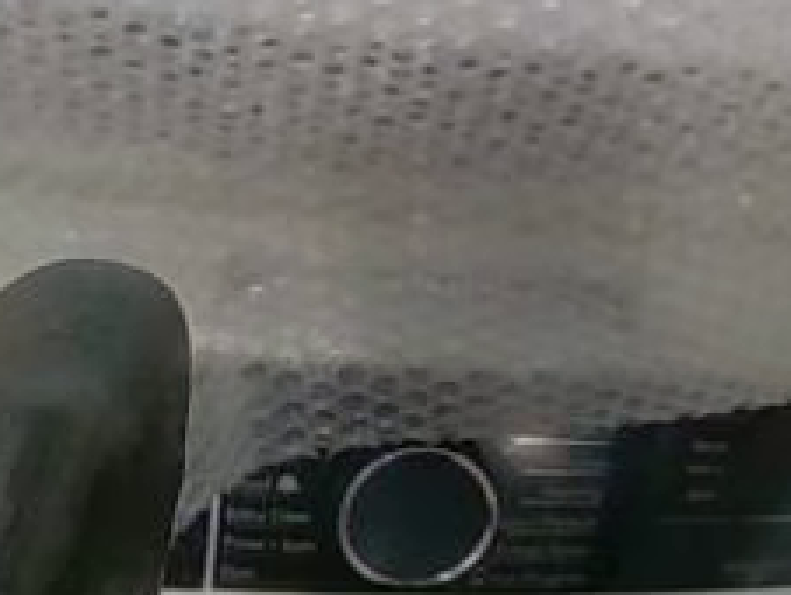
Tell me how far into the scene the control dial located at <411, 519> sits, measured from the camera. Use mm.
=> 451 mm
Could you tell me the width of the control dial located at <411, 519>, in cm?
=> 5.3 cm
